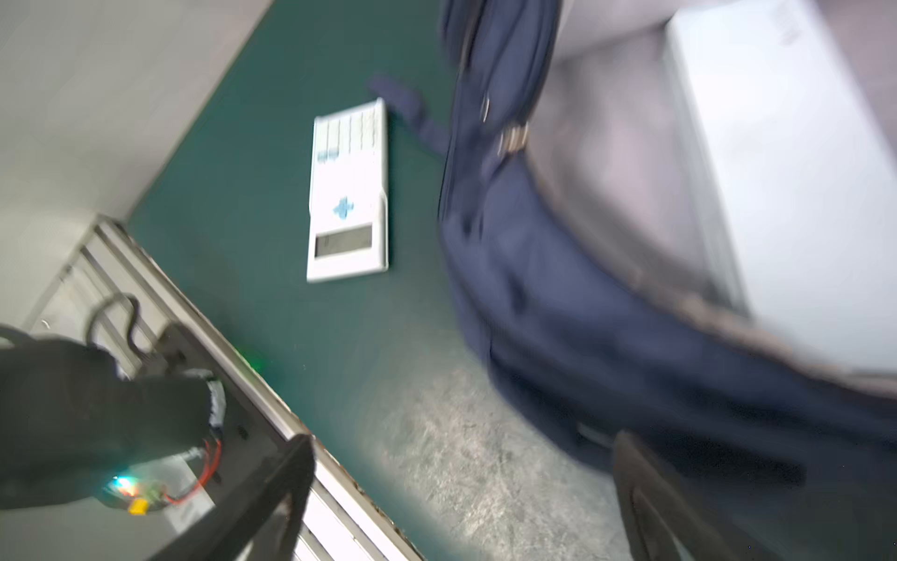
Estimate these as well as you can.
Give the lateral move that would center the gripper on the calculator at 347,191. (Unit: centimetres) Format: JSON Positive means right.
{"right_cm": -10.1}

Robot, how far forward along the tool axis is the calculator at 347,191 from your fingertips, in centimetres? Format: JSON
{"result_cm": 24.6}

